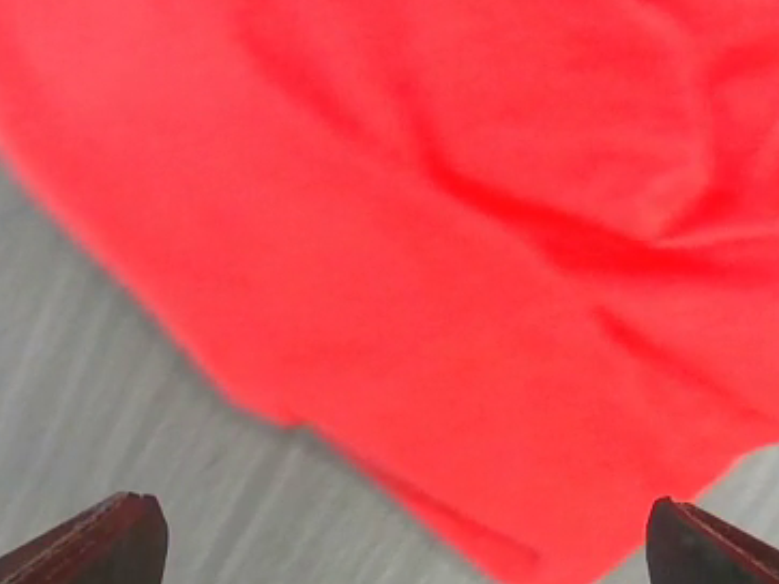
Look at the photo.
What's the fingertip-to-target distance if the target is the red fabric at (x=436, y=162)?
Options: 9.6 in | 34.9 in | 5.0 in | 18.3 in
5.0 in
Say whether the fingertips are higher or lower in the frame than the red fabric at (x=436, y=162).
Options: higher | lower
lower
